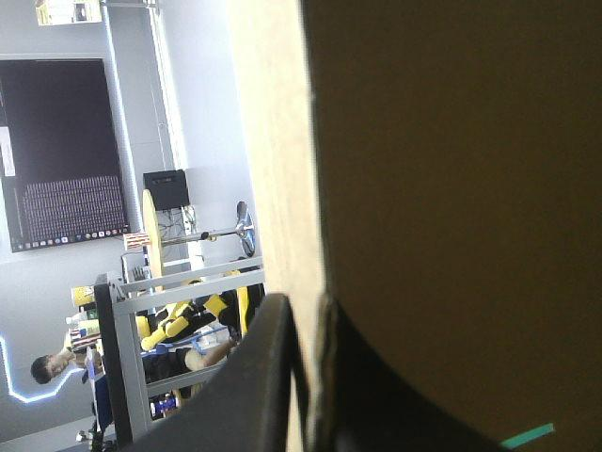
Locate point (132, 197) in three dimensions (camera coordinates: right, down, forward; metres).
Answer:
(-1.711, -0.057, 4.842)

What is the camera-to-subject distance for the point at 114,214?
4776 millimetres

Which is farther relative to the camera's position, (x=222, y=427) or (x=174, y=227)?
(x=174, y=227)

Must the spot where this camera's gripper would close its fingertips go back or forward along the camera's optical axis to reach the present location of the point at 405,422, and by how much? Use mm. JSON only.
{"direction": "back", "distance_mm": 56}

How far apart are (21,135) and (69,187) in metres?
0.644

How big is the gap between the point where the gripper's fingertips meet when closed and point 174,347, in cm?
403.5

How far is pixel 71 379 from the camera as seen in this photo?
4556mm

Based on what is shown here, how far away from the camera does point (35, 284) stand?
14.715ft

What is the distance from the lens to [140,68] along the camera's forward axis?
16.056ft

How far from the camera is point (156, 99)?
494.9cm

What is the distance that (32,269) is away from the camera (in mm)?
4486

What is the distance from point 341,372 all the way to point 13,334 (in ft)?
17.150

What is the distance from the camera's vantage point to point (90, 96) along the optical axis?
4.721 metres

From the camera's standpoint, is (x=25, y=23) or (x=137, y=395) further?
(x=25, y=23)

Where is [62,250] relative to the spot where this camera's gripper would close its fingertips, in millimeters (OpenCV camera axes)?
(-2299, 432, 4475)

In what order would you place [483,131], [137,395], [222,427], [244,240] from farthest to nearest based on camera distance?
[244,240] > [137,395] > [483,131] > [222,427]

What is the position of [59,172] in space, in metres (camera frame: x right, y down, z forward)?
(-2.328, -0.294, 4.601)

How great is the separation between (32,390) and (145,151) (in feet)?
8.300

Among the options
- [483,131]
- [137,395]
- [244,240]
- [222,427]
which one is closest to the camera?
[222,427]

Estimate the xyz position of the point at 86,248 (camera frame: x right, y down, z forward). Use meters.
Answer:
(-2.110, 0.454, 4.684)

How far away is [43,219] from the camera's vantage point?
4.542m

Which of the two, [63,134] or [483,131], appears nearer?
[483,131]

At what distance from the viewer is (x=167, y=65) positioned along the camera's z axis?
487.7 centimetres

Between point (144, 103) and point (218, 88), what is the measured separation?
1.516 m

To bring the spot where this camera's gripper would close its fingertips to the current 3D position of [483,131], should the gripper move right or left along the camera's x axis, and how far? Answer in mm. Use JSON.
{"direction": "right", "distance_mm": 45}

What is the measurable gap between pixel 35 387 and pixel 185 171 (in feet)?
8.173

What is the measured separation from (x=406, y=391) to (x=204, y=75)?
414.1 cm
